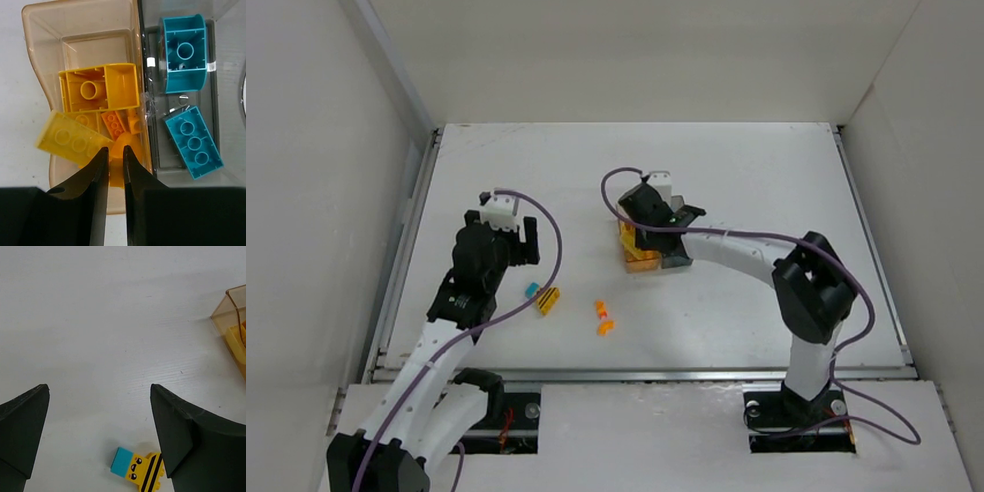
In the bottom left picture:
**Question:** Would you say the teal brick located at [122, 460] is less than 11 centimetres from the gripper's fingertips? Return a boolean.
**Answer:** false

**Question:** Straight-line distance, gripper fingertips to the striped yellow brick located at [148, 473]? Use centimeters. Round it. Say it as you would aloud.
**Answer:** seventeen centimetres

